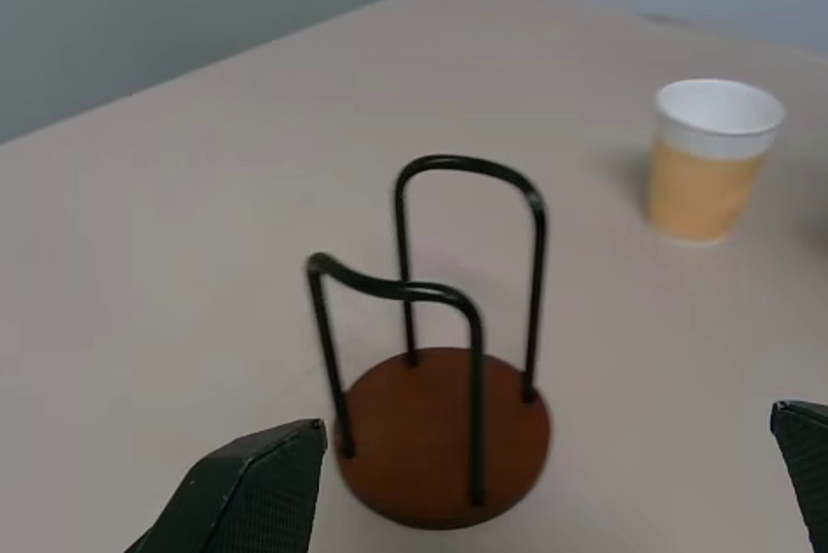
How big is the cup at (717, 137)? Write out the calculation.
Actual span ≈ 10.0 cm
Edge pixels: (709, 241), (722, 81)
Span in pixels = √((722 − 709)² + (241 − 81)²) = 161 px
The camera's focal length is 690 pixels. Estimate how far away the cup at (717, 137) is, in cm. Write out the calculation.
Distance from the camera = focal length × actual span ÷ span in pixels = 690 × 10.0 ÷ 161 = 42.9 cm
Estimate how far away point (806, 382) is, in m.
0.347
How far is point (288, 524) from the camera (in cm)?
8.7
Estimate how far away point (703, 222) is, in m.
0.416
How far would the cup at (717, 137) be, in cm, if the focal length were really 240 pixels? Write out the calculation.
Distance from the camera = focal length × actual span ÷ span in pixels = 240 × 10.0 ÷ 161 = 14.9 cm
